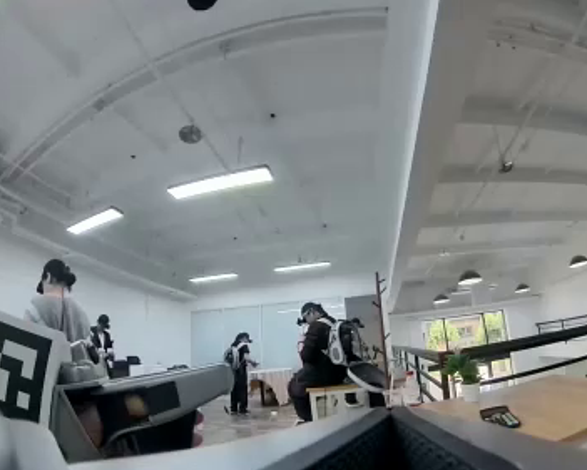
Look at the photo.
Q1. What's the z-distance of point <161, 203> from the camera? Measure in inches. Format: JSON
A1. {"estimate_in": 193.1}

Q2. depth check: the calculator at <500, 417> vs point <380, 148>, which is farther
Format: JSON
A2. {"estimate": "point <380, 148>"}

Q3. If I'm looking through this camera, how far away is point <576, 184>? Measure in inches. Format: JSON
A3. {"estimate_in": 122.7}

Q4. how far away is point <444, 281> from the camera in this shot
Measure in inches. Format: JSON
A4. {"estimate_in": 244.2}

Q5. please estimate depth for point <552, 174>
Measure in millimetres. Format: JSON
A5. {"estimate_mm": 3151}

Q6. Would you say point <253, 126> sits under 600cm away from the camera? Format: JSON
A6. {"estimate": true}

